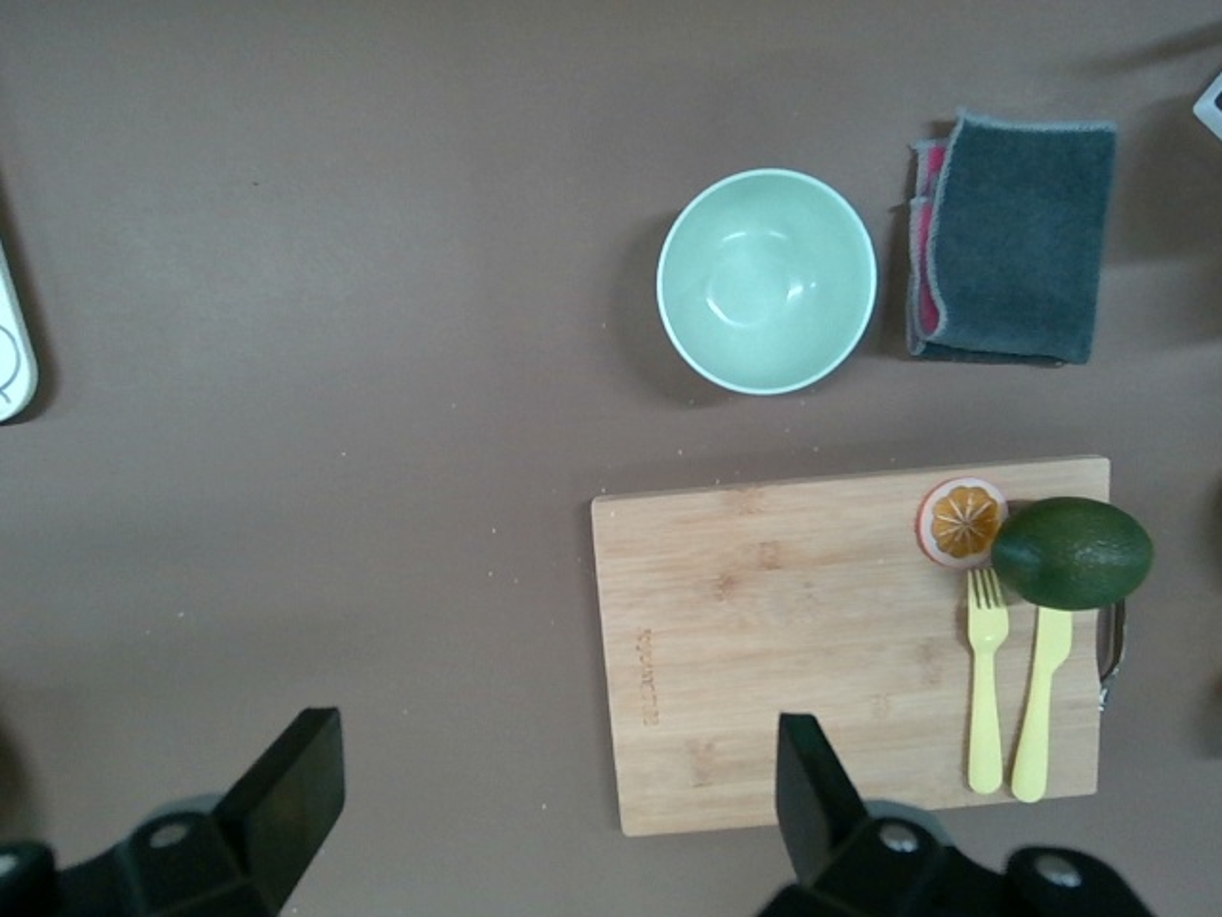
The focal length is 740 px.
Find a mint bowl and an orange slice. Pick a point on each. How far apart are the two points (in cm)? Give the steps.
Mint bowl: pixel (766, 266), depth ~ 43.8 cm
Orange slice: pixel (961, 516), depth ~ 46.0 cm
Difference in the image plane ~ 19.6 cm
Depth difference = 46.0 - 43.8 = 2.2 cm
Straight-line distance = sqrt(difference in the image plane**2 + depth difference**2) = sqrt(19.6**2 + 2.2**2) = 19.7 cm
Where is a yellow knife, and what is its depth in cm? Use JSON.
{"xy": [1054, 625], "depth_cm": 47.5}
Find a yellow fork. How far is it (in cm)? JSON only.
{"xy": [986, 602], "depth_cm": 46.8}
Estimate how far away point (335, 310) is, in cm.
45.2
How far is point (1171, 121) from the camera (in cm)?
43.9
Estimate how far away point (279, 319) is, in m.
0.452
